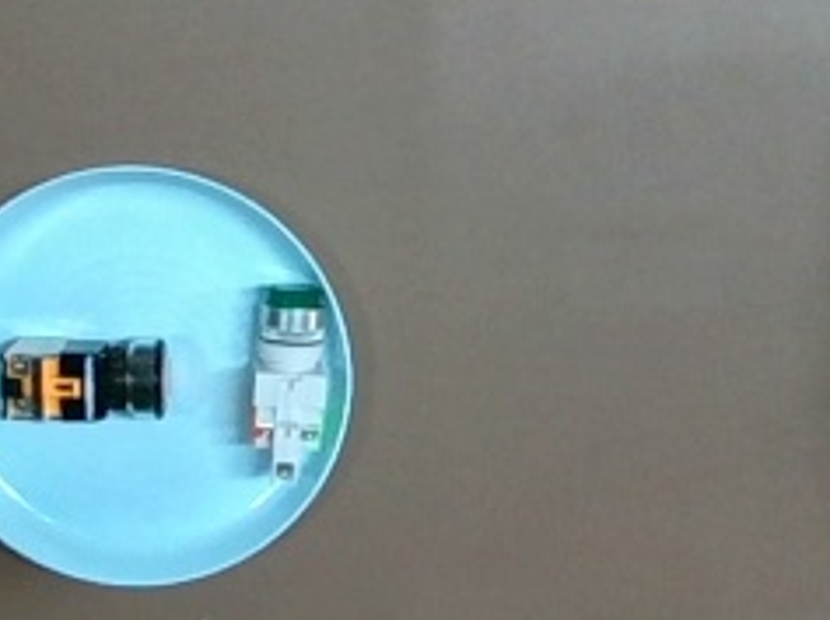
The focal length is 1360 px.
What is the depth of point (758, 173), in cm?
59.9
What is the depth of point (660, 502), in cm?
62.3
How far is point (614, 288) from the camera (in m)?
0.604
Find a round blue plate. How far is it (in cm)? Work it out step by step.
Position in the image: (110, 250)
Edge pixels: (134, 166), (134, 583)
Size in pixels = 583 − 166 = 417 px
Actual size ≈ 18.3 cm
Distance = focal length × actual size ÷ size in pixels = 1360 × 18.3 ÷ 417 = 59.7 cm
